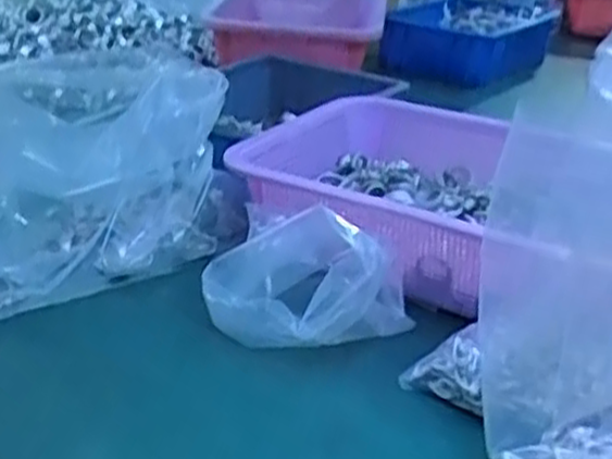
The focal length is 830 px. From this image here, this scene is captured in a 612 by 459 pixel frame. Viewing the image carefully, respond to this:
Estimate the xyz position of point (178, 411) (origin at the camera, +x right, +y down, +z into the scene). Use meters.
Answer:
(-0.070, 0.100, 0.457)

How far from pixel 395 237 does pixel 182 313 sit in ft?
0.498

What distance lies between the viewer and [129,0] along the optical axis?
1.240m

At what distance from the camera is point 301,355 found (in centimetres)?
51.9

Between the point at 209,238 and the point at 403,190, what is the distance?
166mm

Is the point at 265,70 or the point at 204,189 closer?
the point at 204,189

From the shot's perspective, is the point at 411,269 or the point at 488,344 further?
the point at 411,269

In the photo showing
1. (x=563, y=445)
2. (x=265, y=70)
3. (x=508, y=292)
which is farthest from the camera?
(x=265, y=70)

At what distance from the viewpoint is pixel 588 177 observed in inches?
29.11

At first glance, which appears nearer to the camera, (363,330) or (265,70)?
(363,330)

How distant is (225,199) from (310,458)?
0.281 meters

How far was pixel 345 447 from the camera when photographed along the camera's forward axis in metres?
0.450

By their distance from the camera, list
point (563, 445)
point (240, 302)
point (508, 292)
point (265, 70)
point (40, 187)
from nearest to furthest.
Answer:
point (563, 445) < point (508, 292) < point (240, 302) < point (40, 187) < point (265, 70)

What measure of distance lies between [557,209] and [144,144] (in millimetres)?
416

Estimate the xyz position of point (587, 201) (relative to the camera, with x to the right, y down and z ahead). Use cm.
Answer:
(26.4, -2.6, 78.7)

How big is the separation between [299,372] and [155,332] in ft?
0.324

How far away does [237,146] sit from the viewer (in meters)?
0.683

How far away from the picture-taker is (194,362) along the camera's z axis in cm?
49.9

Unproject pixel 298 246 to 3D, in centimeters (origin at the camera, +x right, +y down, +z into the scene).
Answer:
(-0.5, 1.1, 55.8)

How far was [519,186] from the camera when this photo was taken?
0.782 metres

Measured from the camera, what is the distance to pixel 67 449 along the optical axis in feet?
1.413

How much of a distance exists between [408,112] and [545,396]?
0.338m

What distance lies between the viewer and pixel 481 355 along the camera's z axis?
47.2 centimetres
